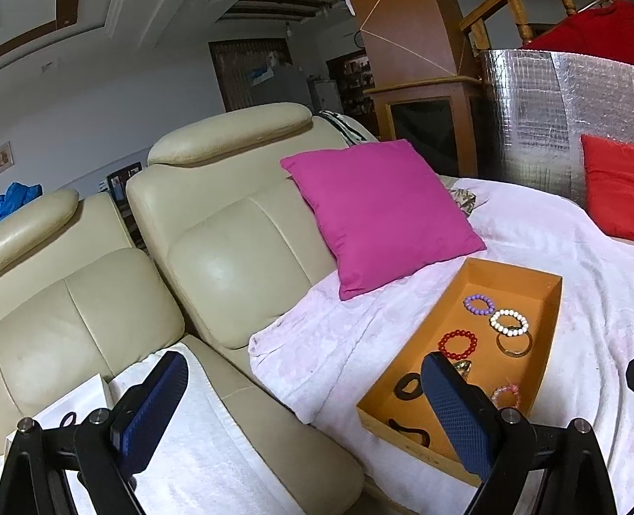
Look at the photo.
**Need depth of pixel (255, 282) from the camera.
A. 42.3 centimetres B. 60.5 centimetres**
B

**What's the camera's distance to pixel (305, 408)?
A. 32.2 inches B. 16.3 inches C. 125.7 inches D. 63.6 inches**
B

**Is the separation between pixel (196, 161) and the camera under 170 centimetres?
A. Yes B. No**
A

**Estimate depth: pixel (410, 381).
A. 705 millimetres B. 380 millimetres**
B

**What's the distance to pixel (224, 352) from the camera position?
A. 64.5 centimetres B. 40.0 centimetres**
A

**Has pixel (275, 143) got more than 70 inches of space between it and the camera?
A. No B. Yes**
A

